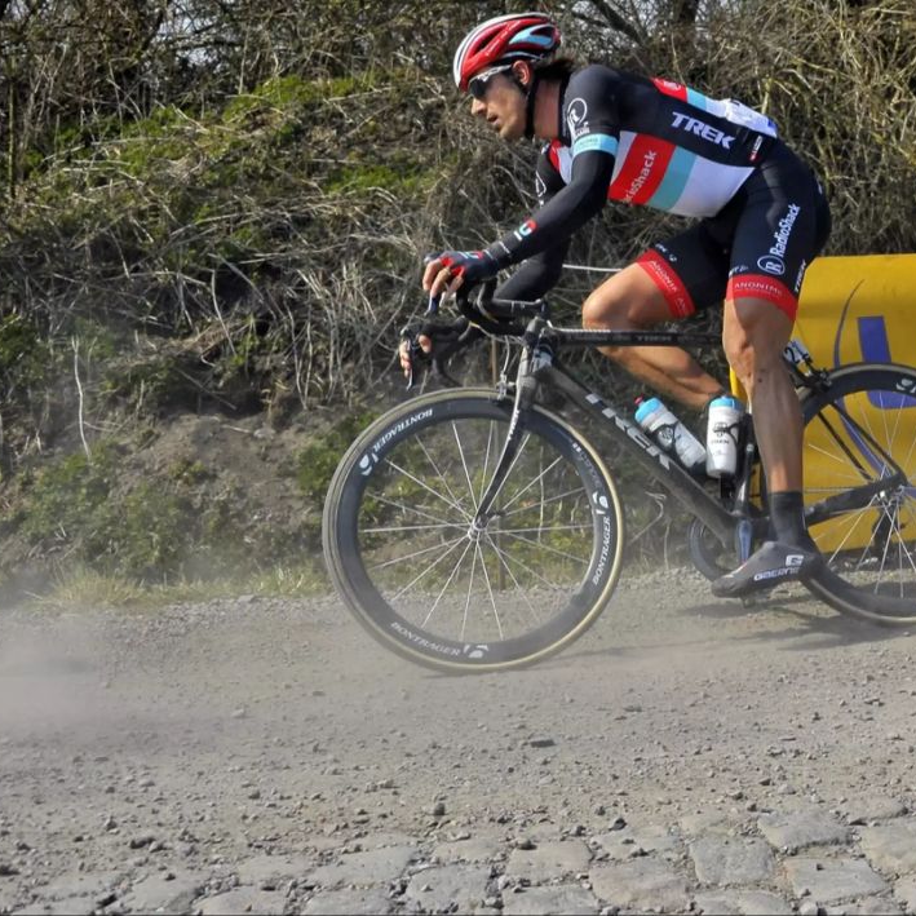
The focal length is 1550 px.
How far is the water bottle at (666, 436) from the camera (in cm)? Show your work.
Edge pixels: (637, 401), (705, 473)
Physical size ≈ 36.6 cm
Apparent size = √((705 − 637)² + (473 − 401)²) = 99 px
Depth = focal length × physical size / apparent size = 1550 × 36.6 / 99 = 573.0 cm
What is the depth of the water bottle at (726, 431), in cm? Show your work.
Edge pixels: (726, 394), (721, 478)
Physical size ≈ 30.8 cm
Apparent size = √((726 − 721)² + (478 − 394)²) = 84 px
Depth = focal length × physical size / apparent size = 1550 × 30.8 / 84 = 568.3 cm
